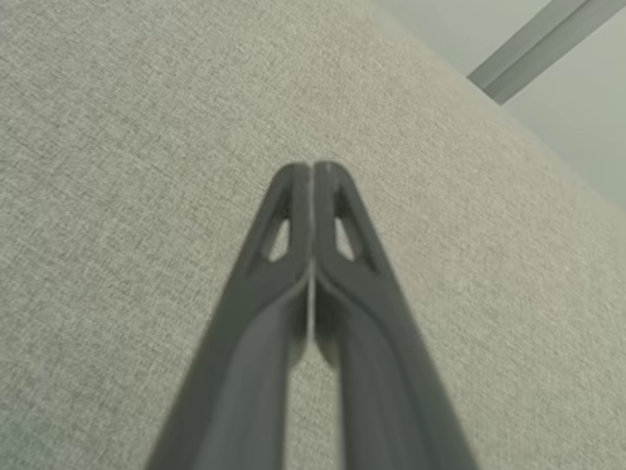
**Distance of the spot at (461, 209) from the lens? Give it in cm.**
Estimated at 30.7 centimetres.

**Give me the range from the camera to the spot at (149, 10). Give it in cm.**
I'd estimate 24.1 centimetres.

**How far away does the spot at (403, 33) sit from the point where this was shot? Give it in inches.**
The depth is 15.5 inches.

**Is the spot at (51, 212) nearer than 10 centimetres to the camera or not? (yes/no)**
no

